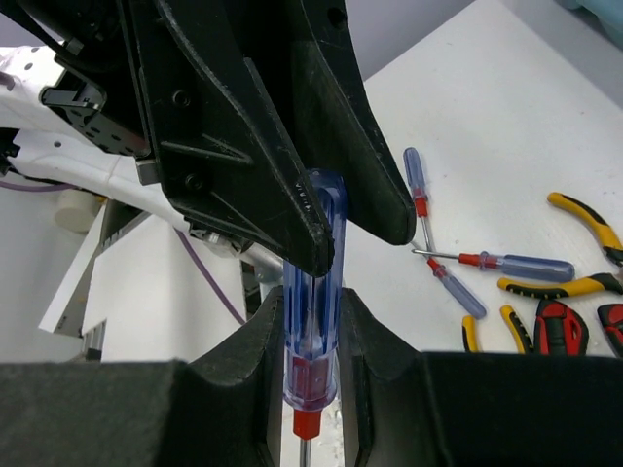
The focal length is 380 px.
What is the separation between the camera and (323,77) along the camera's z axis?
12.5 centimetres

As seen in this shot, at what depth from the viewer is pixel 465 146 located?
46.9 centimetres

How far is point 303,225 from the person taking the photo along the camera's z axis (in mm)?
100

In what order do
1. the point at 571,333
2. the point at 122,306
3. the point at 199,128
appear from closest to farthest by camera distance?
the point at 199,128 < the point at 571,333 < the point at 122,306

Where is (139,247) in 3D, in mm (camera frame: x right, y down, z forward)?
(-385, 25, 831)

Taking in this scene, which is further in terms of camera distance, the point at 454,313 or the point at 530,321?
the point at 454,313

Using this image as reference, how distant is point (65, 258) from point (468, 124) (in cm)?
241.1

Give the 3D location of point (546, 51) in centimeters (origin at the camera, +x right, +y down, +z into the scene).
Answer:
(27.8, -22.4, 45.8)

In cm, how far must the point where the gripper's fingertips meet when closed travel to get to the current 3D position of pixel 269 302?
2.8

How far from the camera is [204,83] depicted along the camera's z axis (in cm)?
11.6

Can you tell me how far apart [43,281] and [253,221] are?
2373mm

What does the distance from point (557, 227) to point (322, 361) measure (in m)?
0.333

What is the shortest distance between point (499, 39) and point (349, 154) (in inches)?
20.08

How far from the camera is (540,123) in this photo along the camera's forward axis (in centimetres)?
42.4

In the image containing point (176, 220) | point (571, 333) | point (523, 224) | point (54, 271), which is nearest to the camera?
point (571, 333)

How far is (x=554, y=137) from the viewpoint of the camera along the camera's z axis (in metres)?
0.408

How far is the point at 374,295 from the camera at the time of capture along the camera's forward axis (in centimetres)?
45.7

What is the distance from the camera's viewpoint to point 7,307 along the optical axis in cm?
177.4

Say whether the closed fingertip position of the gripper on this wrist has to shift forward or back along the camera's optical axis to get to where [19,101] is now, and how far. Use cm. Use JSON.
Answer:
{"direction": "forward", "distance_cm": 12.9}

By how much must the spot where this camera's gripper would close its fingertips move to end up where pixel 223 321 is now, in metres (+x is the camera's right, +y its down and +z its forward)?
(-0.140, 0.107, 0.435)

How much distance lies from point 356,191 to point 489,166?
1.218ft

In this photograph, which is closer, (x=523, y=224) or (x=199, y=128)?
(x=199, y=128)

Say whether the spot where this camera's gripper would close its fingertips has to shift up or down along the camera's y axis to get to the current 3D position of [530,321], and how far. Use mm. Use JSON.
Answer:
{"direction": "down", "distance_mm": 55}

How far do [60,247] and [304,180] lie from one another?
260.1 cm

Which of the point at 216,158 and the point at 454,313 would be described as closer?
the point at 216,158

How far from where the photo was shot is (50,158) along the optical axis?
39.7 centimetres

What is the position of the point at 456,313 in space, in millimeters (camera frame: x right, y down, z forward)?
(143, 79, 391)
